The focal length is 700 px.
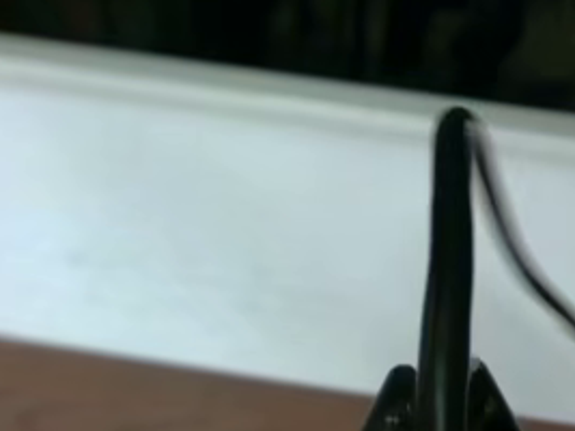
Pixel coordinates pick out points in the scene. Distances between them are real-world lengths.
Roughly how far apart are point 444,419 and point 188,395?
0.83m

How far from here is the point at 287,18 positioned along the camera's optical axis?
0.69 meters

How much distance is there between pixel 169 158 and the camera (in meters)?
0.73

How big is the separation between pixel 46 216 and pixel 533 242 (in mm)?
517

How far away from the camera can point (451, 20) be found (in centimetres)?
64.6

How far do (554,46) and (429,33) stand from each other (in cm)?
12.2

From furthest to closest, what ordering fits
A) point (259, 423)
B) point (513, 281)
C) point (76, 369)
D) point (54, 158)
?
point (76, 369) > point (259, 423) > point (54, 158) > point (513, 281)

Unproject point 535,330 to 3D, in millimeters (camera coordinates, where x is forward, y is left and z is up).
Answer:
(733, -269, -126)

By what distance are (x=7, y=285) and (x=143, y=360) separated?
17.6 cm

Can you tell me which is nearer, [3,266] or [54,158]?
[54,158]

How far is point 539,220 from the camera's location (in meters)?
0.66

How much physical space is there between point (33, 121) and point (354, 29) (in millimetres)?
333

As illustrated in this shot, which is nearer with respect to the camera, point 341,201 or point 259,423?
point 341,201

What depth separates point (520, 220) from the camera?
66.7 centimetres

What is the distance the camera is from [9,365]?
3.069 ft

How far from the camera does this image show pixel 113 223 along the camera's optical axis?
79.2 centimetres

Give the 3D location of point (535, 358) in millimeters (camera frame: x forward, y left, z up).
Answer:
(755, -277, -161)

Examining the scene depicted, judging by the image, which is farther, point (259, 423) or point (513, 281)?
point (259, 423)

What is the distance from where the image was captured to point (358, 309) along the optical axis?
0.77 metres

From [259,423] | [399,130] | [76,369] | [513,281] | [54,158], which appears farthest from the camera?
[76,369]

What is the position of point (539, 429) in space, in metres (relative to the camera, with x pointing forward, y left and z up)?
(0.801, -0.298, -0.255)

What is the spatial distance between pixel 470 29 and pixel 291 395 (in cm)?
48.4

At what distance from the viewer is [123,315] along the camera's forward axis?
864 millimetres
